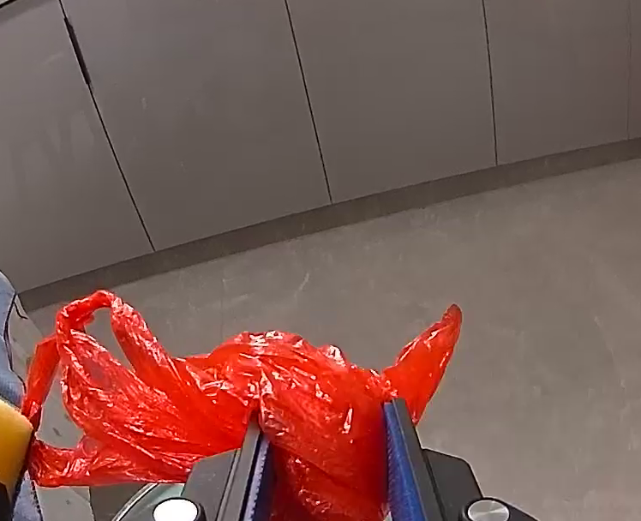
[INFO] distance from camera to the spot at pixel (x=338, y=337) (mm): 966
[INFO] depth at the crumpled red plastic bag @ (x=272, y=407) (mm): 105
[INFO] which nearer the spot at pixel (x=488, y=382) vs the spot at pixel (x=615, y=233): spot at pixel (x=488, y=382)
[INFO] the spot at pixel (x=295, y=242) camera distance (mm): 1240
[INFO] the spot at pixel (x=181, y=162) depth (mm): 1089
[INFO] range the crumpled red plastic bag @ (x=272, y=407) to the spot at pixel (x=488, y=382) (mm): 774
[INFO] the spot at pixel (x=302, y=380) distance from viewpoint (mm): 111
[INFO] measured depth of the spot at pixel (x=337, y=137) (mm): 1113
